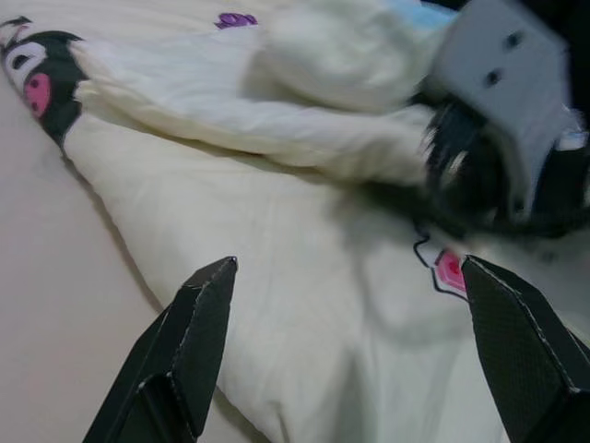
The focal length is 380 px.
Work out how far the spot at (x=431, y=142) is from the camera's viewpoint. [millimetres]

152 millimetres

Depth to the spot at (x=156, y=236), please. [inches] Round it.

8 inches

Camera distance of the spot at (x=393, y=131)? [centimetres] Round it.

22 centimetres

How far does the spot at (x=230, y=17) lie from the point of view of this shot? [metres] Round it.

0.53 metres

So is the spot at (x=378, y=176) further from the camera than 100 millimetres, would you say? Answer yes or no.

yes

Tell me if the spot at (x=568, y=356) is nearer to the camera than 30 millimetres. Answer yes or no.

no

